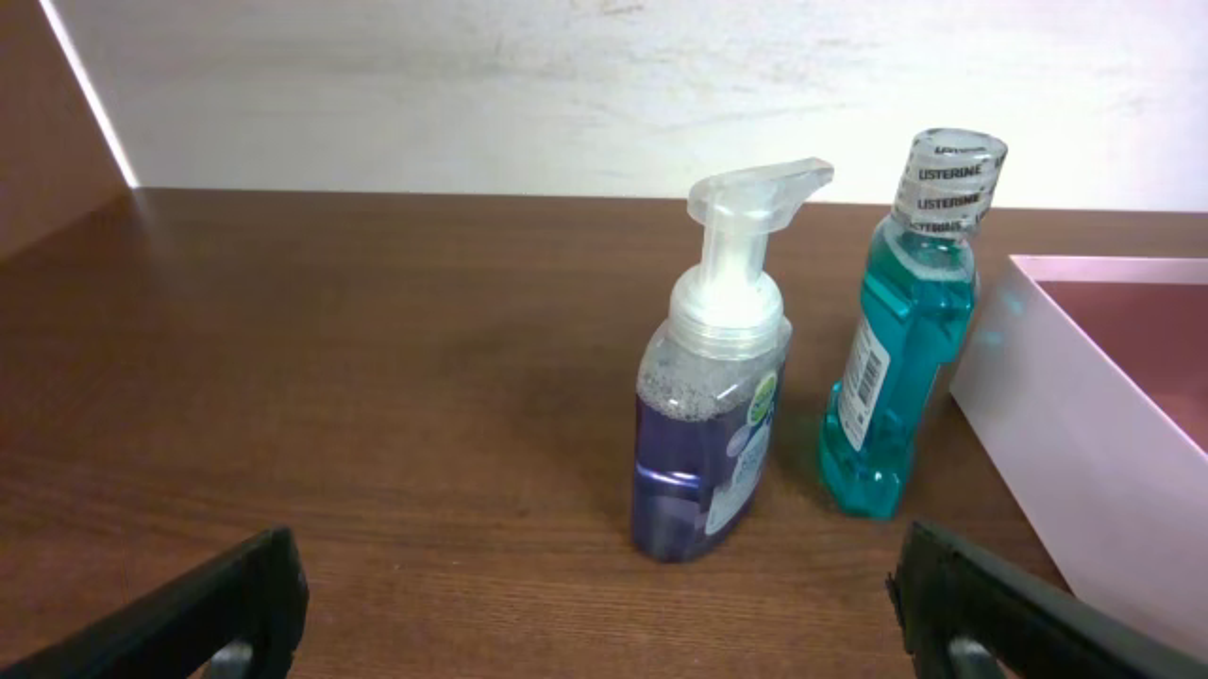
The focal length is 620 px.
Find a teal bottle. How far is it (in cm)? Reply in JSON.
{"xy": [920, 274], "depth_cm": 23.3}
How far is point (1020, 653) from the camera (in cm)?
6.8
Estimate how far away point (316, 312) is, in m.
0.45
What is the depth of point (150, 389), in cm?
37.8
